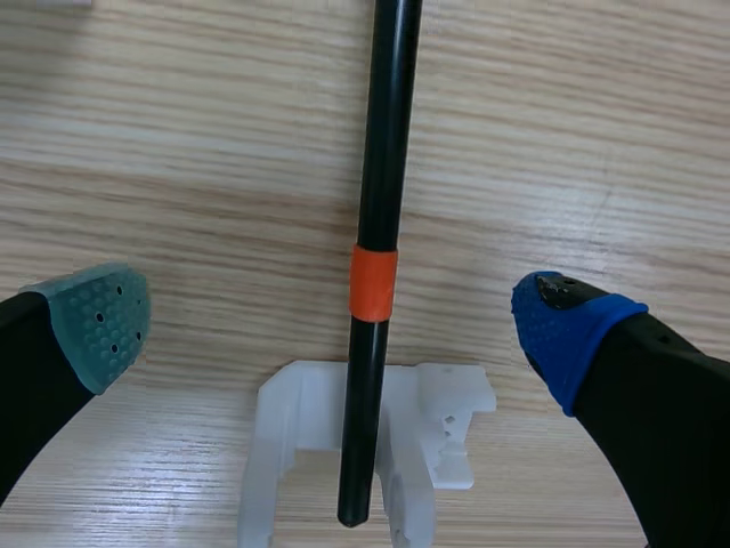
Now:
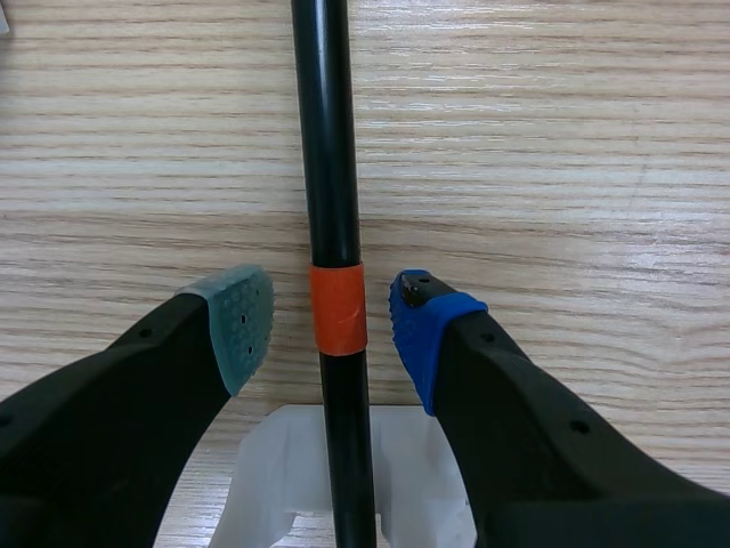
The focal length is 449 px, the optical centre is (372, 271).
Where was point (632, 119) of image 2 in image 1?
[606, 155]
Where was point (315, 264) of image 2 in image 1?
[361, 245]
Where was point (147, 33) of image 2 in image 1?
[223, 24]
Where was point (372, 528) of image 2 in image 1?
[372, 462]
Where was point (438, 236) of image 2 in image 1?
[445, 230]
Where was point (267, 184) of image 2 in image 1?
[310, 170]
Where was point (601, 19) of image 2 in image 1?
[596, 76]
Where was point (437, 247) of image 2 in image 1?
[442, 238]
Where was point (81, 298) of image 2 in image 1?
[118, 252]
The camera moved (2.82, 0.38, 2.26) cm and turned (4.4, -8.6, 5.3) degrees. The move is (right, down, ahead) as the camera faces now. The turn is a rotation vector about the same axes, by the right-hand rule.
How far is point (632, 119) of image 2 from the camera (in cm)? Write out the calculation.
In image 1: (606, 155)
Lens distortion: small
Without the rotation = (606, 155) rotated by (-4.4, 8.6, -5.3) degrees = (682, 156)
Shift in x = 682 - 632 = 50 px
Pixels from centre = 682 - 372 = 310 px
Depth = (focal length * move right - pixels from centre * move ahead) / shift = (449 * 2.82 - 310 * 2.26) / 50 = (1266.18 - 700.6) / 50 = 565.58 / 50 = 11.3 cm
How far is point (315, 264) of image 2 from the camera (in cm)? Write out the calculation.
In image 1: (361, 245)
Lens distortion: small
Without the rotation = (361, 245) rotated by (-4.4, 8.6, -5.3) degrees = (428, 277)
Shift in x = 428 - 315 = 113 px
Pixels from centre = 428 - 372 = 56 px
Depth = (focal length * move right - pixels from centre * move ahead) / shift = (449 * 2.82 - 56 * 2.26) / 113 = (1266.18 - 126.56) / 113 = 1139.62 / 113 = 10.1 cm
